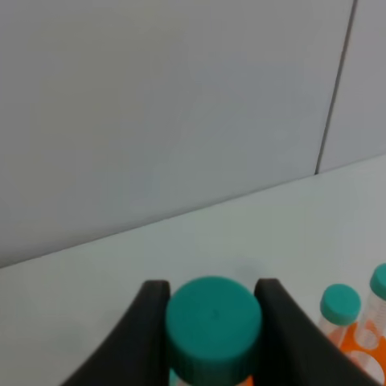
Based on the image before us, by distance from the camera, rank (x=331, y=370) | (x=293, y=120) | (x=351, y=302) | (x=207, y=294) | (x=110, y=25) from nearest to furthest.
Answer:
(x=331, y=370) < (x=207, y=294) < (x=351, y=302) < (x=110, y=25) < (x=293, y=120)

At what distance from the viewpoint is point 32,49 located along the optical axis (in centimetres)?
33.3

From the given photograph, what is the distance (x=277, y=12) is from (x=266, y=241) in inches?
8.15

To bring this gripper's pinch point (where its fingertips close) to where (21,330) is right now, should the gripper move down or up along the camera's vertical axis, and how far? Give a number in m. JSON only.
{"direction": "down", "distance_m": 0.077}

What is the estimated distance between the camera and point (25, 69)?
340 millimetres

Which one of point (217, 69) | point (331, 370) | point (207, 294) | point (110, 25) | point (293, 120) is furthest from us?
point (293, 120)

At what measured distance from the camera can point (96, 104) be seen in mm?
380

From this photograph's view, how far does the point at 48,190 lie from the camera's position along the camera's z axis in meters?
0.414

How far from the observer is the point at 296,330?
95mm

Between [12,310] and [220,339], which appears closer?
[220,339]

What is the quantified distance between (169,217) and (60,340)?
16.6cm

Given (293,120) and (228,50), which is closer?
(228,50)

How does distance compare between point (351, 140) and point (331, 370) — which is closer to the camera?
point (331, 370)

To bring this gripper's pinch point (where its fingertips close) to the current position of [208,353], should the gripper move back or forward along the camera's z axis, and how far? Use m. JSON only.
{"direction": "back", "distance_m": 0.030}

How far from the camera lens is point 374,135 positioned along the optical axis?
0.554 metres

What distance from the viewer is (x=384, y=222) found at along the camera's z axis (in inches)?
19.55

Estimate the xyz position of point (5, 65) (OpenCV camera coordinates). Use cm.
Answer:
(-12.5, -8.5, 33.2)

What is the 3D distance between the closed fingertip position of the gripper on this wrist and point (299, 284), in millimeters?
327

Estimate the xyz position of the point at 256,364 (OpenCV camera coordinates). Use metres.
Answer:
(0.013, 0.035, 0.101)

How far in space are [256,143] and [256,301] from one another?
1.274ft

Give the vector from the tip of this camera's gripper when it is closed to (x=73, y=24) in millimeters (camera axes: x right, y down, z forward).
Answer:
(-86, -144, 210)

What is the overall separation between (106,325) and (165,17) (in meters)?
0.242

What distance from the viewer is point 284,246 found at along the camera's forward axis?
0.467m

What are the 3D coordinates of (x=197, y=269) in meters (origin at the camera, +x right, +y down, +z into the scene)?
(0.004, 0.069, 0.442)

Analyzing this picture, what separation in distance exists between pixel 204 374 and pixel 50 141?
320 millimetres

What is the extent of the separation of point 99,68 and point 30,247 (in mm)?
182

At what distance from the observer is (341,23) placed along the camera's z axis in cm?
42.9
